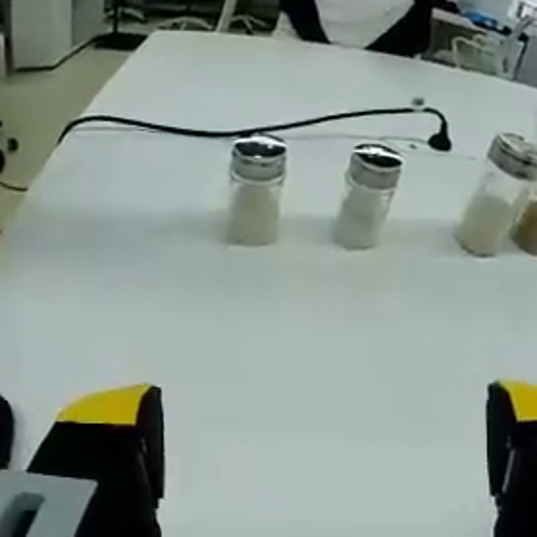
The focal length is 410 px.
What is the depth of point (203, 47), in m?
0.837
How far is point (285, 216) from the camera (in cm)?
39.7
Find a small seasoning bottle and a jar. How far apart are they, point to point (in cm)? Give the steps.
Small seasoning bottle: at (258, 158), depth ≈ 30.7 cm
Jar: at (514, 162), depth ≈ 34.6 cm
Offset in the image plane ≈ 22.6 cm
Depth offset = 34.6 - 30.7 = 3.9 cm
Total distance = √(offset in the image plane² + depth offset²) = √(22.6² + 3.9²) = 22.9 cm
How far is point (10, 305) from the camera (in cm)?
23.5
